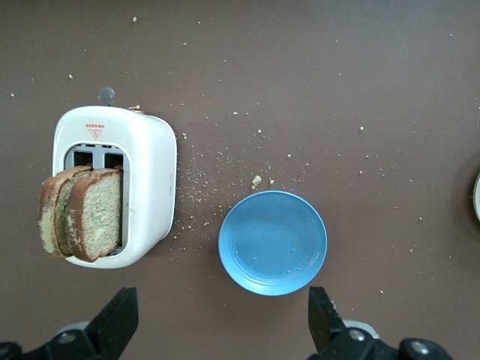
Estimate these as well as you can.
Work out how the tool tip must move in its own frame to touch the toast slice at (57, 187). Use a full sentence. It's 19.5 centimetres to the left, 4.4 centimetres up and 15.9 centimetres forward in the gripper's frame.
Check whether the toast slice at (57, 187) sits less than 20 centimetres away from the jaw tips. No.
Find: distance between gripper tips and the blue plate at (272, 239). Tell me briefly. Estimated at 39.0 centimetres.
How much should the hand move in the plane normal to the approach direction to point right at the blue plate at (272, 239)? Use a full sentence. It's 6.6 centimetres to the right and 7.7 centimetres down in the gripper's frame.
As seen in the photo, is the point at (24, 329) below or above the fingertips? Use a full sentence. The point at (24, 329) appears below the fingertips in the photo.
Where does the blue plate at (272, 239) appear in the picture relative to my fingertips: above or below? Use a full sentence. In the picture, the blue plate at (272, 239) is above the fingertips.
